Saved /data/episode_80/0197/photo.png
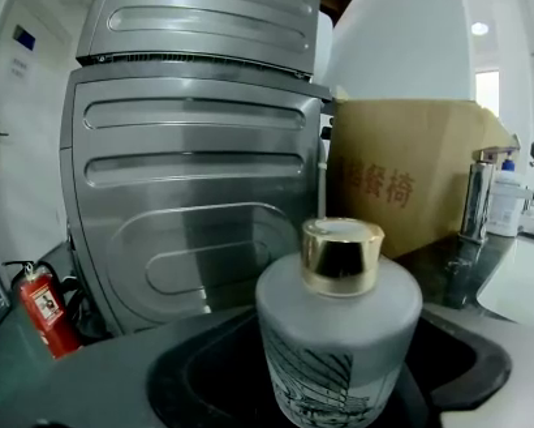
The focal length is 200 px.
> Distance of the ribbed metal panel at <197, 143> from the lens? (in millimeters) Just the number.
341
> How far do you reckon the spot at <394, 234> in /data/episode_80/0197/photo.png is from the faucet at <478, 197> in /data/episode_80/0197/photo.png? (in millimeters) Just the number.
236
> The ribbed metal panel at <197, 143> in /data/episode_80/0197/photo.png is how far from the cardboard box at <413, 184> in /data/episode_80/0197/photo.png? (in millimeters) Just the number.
461
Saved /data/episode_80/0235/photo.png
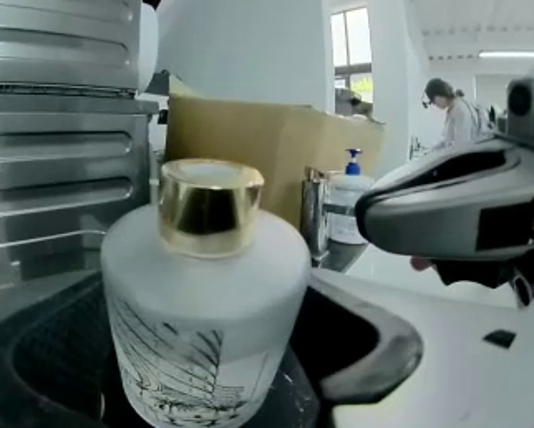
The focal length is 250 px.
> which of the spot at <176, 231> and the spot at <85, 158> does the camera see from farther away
spot at <85, 158>
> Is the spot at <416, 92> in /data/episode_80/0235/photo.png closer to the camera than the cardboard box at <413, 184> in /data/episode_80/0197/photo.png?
no
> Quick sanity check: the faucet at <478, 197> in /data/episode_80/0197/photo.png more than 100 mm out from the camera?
yes
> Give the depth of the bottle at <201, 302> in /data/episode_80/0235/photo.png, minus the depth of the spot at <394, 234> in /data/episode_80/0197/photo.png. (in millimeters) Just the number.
-361
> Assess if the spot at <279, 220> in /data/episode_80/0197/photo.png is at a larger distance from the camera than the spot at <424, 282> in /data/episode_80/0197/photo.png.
yes
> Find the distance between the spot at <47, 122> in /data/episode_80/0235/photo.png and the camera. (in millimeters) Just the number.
283
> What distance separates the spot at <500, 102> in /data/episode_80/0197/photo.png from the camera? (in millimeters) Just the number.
1973
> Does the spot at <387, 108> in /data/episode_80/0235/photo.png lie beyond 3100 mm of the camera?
no
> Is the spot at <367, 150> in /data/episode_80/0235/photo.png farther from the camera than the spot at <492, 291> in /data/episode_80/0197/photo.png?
yes
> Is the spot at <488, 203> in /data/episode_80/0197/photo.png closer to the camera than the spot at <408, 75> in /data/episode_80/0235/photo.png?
yes
